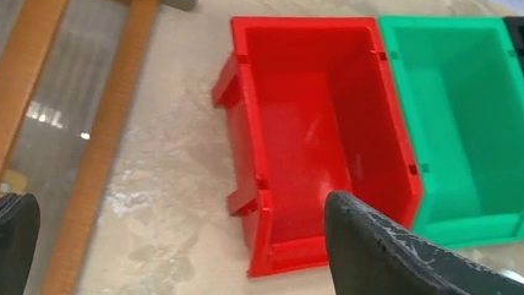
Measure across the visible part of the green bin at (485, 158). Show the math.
Physical size ≈ 18.1 cm
Opposite edges: (456, 19), (493, 242)
Size in the image = √((493 - 456)² + (242 - 19)²) = 226 px
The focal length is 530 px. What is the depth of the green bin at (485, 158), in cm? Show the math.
Depth = focal length × physical size / size in the image = 530 × 18.1 / 226 = 42.4 cm
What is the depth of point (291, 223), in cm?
41.8
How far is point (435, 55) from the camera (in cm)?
47.2
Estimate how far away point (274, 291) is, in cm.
39.6
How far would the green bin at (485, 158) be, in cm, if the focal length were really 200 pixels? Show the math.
Depth = focal length × physical size / size in the image = 200 × 18.1 / 226 = 16.0 cm
